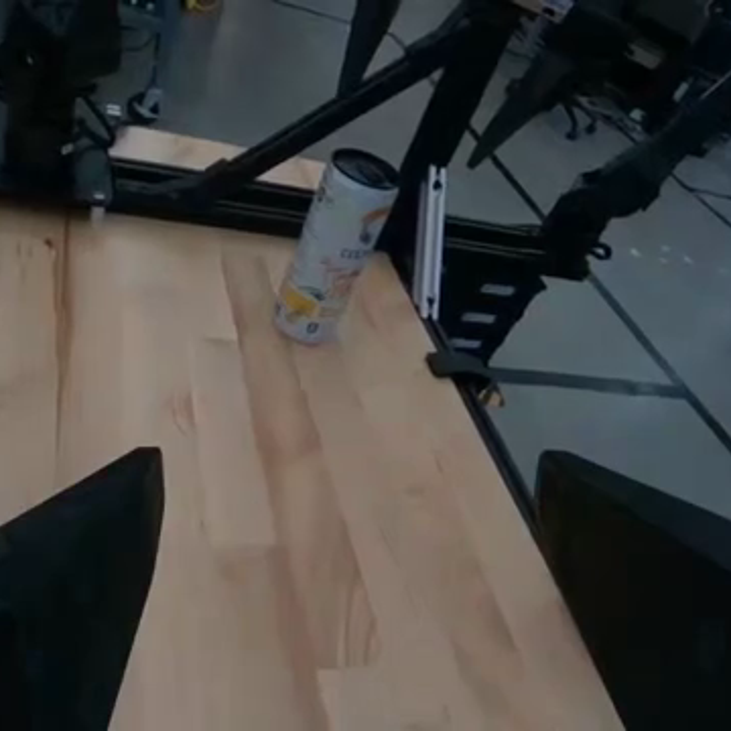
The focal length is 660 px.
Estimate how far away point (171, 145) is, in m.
0.74
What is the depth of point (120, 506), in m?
0.08
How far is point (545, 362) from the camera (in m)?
2.27
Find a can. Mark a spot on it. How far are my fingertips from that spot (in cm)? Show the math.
Where the fingertips would meet: pixel (367, 487), depth ~ 11.0 cm
Can: pixel (354, 200), depth ~ 47.3 cm
Forward = object depth - fingertip depth = 47.3 - 11.0 = 36.3 cm
Right of the fingertips ~ 2.4 cm
Down from the fingertips ~ -14.3 cm
Total distance = sqrt(forward**2 + right**2 + down**2) = sqrt(36.3**2 + 2.4**2 + (-14.3)**2) = 39.1 cm
